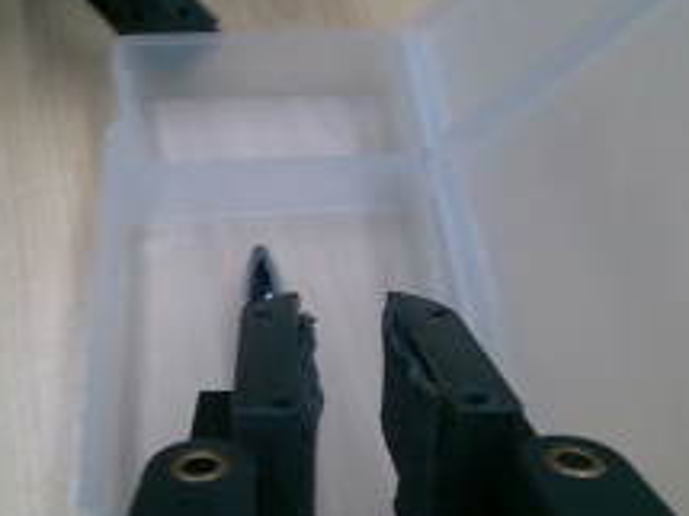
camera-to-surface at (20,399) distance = 13.8 centimetres
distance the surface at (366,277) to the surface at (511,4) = 10.4 centimetres
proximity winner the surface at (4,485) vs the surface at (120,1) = the surface at (4,485)
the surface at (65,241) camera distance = 16.1 centimetres
